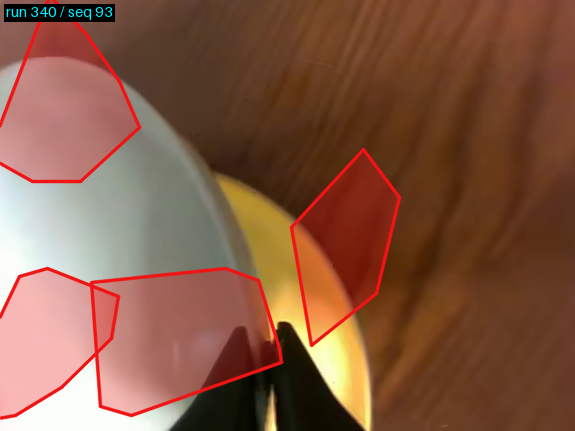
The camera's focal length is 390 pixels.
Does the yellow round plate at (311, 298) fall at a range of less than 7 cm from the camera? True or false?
false
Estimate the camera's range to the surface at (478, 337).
15.7 cm
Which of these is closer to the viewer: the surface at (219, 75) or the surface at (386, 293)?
the surface at (386, 293)
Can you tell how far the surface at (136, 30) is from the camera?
21.7 cm
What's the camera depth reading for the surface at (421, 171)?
16.9 cm
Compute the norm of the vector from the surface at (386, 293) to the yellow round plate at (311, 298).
3.2 cm
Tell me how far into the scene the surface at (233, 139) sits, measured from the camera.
19.3 cm
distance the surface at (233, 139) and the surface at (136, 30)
9.5 cm
